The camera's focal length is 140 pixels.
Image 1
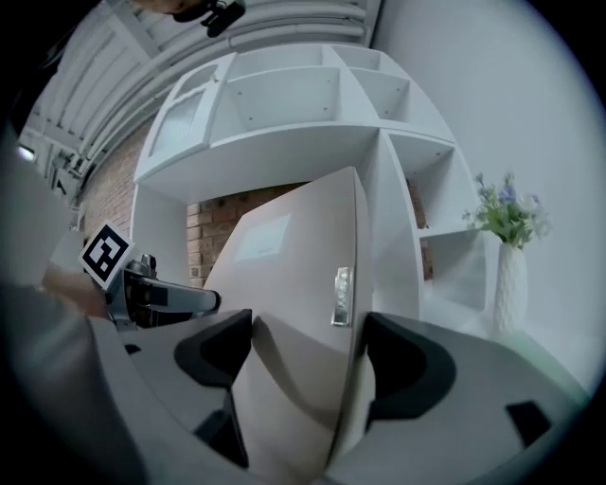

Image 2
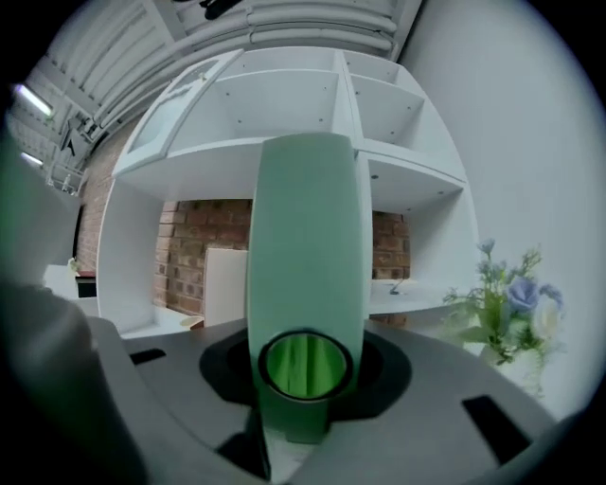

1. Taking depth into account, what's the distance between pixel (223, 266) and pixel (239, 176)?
24.9 cm
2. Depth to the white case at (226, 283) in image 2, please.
16.3 cm
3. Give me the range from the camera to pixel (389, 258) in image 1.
33.5 cm
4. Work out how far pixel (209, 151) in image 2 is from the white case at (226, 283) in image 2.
25.0 cm
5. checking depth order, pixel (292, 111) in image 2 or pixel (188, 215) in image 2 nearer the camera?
pixel (292, 111) in image 2
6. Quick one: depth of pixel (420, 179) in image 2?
23.1 cm
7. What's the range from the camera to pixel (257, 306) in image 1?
9.8 cm
